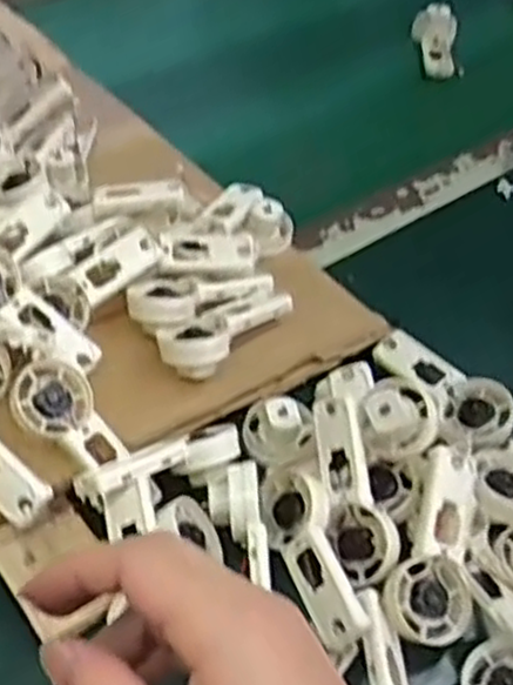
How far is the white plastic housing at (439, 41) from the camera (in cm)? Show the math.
Endpoints: (433, 2), (440, 81)
Real span ~ 7.1 cm
Span in the image = sqrt((440 - 433)**2 + (81 - 2)**2) = 79 px
Focal length ~ 880 px
Distance from the camera = focal length * real span / span in the image = 880 * 7.1 / 79 = 79.1 cm
